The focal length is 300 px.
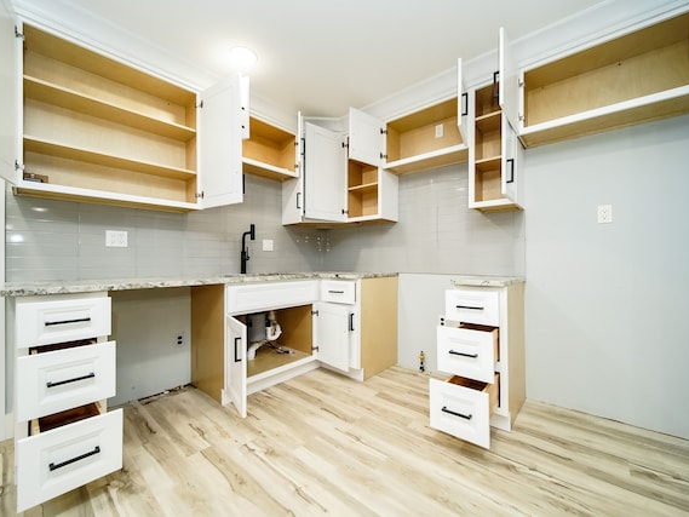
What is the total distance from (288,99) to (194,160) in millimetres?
1035

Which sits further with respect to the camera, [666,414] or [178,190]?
[178,190]

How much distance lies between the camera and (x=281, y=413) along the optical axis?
1925mm

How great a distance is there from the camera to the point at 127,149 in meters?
2.08

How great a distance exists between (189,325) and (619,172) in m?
3.09

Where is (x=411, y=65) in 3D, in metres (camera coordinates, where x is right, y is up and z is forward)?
(0.50, 1.42, 2.20)

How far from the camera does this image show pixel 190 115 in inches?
89.4

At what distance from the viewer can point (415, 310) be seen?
8.65 feet

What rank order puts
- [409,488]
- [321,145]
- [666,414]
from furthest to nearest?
1. [321,145]
2. [666,414]
3. [409,488]

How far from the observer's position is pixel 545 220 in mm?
1986

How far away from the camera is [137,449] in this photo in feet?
5.17

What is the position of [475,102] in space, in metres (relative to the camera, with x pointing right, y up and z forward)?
(0.96, 1.15, 2.17)

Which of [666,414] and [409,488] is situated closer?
[409,488]

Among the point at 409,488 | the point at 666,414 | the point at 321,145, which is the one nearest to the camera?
the point at 409,488

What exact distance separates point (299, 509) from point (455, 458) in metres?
0.78

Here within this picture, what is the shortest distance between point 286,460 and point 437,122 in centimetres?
268

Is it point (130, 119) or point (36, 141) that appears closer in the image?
point (36, 141)

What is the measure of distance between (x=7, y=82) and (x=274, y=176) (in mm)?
1590

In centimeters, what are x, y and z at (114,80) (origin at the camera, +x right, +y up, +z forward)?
(-151, 117, 202)

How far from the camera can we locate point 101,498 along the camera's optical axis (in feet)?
4.16

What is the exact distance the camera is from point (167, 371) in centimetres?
225

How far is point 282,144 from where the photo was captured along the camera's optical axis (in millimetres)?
2869

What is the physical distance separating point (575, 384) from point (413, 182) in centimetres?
193
